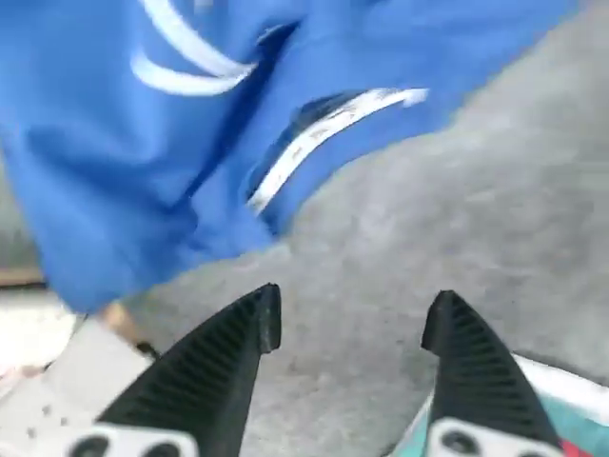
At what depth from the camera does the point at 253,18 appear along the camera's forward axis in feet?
0.591

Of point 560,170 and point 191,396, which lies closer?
point 191,396

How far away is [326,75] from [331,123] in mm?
21

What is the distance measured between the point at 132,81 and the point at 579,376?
0.300 m

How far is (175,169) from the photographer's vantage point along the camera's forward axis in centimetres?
20.6

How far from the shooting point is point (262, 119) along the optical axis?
7.84 inches

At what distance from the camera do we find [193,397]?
0.089 m

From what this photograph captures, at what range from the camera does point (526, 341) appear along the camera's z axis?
0.256m

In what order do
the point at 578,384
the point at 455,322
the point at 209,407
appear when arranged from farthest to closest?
the point at 578,384 → the point at 455,322 → the point at 209,407

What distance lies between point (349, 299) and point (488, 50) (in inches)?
5.52

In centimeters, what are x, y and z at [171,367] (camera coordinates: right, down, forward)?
(-2.8, 3.1, 9.5)

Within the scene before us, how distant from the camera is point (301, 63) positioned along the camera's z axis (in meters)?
0.189

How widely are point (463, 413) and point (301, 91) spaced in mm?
151

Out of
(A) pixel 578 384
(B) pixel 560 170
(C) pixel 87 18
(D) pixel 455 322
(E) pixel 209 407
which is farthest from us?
(A) pixel 578 384

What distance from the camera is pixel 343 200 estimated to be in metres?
0.217

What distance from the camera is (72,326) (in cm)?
23.2

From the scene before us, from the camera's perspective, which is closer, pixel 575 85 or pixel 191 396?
pixel 191 396

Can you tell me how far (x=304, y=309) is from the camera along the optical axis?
0.805 feet

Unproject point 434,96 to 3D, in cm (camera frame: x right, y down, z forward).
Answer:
(6.1, -5.8, 19.6)

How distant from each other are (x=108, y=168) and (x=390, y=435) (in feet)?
0.784

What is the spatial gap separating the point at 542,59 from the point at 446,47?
4.3 cm

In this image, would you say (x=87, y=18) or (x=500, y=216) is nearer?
(x=87, y=18)

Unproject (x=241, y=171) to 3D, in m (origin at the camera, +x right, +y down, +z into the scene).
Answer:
(-0.029, -0.026, 0.209)
